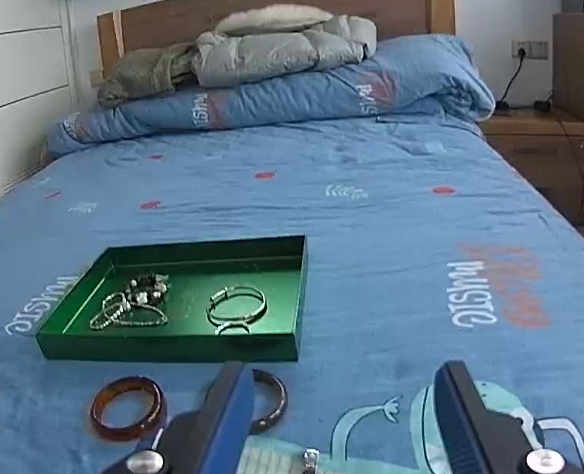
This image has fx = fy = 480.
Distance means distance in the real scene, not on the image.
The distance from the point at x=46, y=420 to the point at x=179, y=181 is 28.5 in.
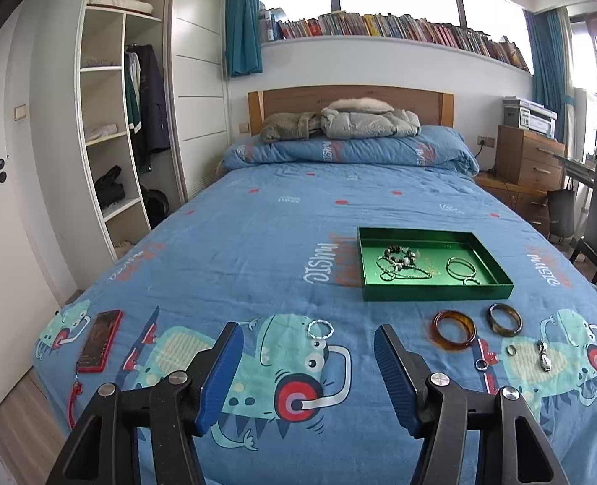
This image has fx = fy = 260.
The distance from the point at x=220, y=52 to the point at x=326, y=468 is 94.9 in.
